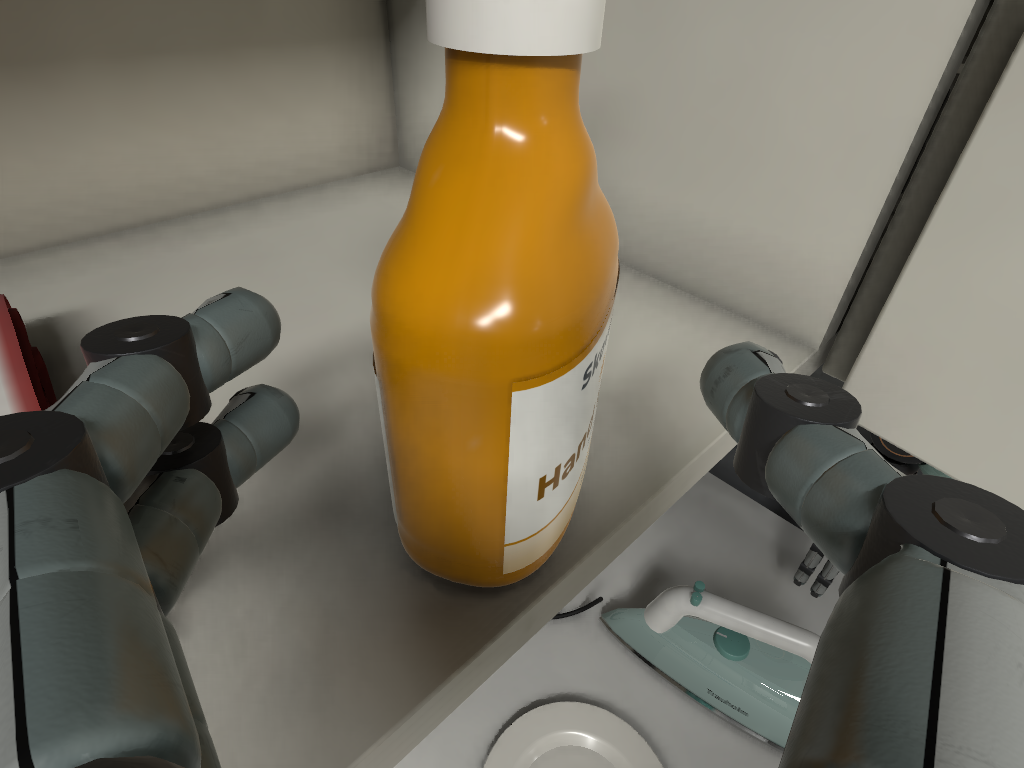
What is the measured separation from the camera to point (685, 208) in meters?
0.258

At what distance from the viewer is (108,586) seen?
52mm

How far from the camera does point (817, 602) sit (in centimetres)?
80.2

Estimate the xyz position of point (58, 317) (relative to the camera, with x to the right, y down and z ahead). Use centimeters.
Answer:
(-19.0, -2.8, 23.8)

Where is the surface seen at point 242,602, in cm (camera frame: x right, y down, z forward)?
(-6.7, 5.4, 14.2)

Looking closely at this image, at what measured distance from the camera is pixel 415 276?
0.331ft

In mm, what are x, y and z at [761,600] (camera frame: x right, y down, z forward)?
(351, 304, 801)

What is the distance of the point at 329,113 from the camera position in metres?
0.354

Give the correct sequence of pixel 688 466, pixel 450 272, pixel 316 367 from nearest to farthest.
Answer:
pixel 450 272
pixel 688 466
pixel 316 367

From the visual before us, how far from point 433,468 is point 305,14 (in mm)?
316

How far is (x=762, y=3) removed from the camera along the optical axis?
0.668 ft

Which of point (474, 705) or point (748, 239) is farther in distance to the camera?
point (474, 705)

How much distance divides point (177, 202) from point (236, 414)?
262 mm

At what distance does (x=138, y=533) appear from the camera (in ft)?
0.287

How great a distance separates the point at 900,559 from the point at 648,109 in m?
0.231

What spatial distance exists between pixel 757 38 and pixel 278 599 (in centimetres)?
24.4

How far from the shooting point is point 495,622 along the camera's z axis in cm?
14.0

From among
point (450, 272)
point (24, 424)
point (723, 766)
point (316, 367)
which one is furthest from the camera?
point (723, 766)

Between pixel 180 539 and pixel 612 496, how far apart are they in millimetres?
117

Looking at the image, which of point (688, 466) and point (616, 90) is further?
point (616, 90)

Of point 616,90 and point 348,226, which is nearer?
point 616,90

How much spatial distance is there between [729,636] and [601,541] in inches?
24.17

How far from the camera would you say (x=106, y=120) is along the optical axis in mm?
279
